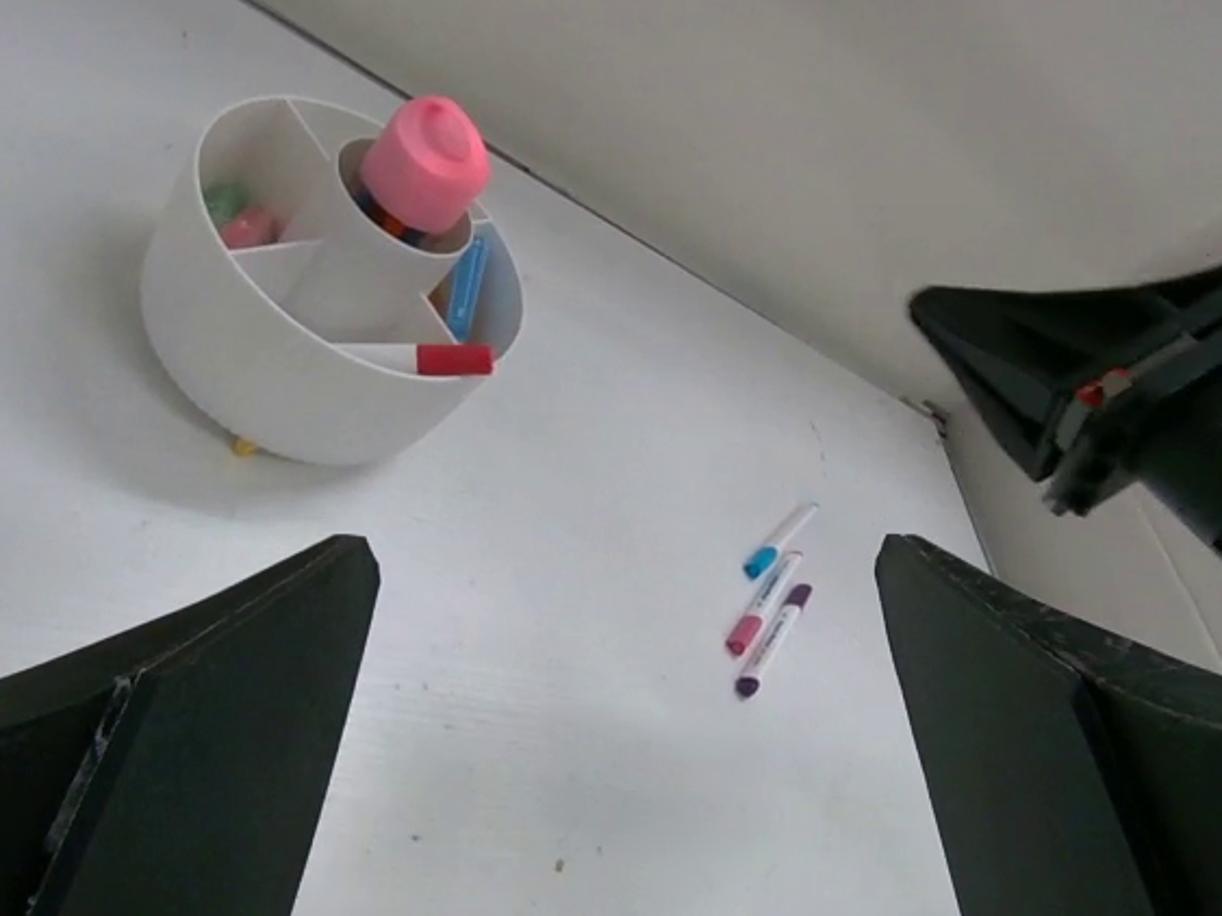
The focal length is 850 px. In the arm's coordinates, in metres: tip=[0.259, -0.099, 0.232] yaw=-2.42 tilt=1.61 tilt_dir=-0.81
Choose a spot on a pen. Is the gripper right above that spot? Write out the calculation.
Pen: at (749, 680)
Where the gripper would land: (191, 861)
Error right in the picture ≈ 0.271 m
Error up in the picture ≈ 0.155 m
Picture right, in the arm's axes = (cos(yaw), sin(yaw)) = (cos(-2.42), sin(-2.42)) = (-0.751, -0.661)
Picture up, in the arm's axes = (-sin(yaw), cos(yaw)) = (0.661, -0.751)
Move = error right * picture right + error up * picture up = 0.271 * (-0.751, -0.661) + 0.155 * (0.661, -0.751) = (-0.101, -0.296) m
Target = tip + move = (0.259, -0.099) + (-0.101, -0.296) = (0.158, -0.395) m
Length of the move = sqrt((-0.101)^2 + (-0.296)^2) = 0.313 m
Lined up (within 0.02 m)? 0.313 >= 0.02, so no
